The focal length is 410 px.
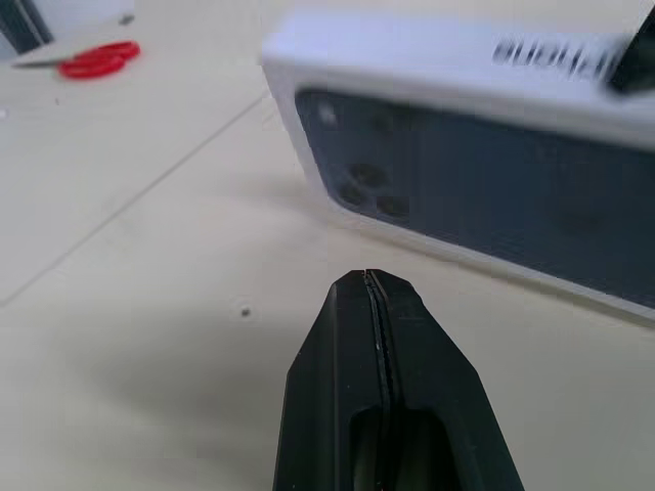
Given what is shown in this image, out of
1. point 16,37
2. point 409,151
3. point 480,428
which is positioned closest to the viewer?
point 480,428

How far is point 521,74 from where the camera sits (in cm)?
10.1

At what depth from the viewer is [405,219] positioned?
0.165 meters

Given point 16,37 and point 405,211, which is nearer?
point 405,211

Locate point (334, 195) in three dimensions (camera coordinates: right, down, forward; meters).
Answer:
(0.003, -0.023, 0.179)

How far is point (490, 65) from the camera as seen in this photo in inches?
4.12

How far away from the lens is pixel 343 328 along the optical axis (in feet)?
0.227

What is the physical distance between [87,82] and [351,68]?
1.358 ft

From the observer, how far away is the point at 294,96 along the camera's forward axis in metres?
0.141

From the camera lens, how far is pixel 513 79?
0.333 ft

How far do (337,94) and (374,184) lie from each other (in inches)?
1.57

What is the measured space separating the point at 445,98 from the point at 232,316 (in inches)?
4.96

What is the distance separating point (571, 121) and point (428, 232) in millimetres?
74

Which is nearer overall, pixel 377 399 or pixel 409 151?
pixel 377 399

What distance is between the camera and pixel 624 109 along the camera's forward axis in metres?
0.091

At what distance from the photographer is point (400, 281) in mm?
85

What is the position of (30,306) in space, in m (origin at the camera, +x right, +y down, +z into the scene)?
(-0.155, 0.031, 0.207)

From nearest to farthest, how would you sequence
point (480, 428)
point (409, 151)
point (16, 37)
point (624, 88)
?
point (480, 428)
point (624, 88)
point (409, 151)
point (16, 37)

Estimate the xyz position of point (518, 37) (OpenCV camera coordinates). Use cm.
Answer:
(5.0, -5.6, 10.6)

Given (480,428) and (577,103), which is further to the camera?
(577,103)

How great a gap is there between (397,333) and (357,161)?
0.093m

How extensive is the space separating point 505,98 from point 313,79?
0.194 feet

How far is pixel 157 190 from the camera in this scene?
0.867ft
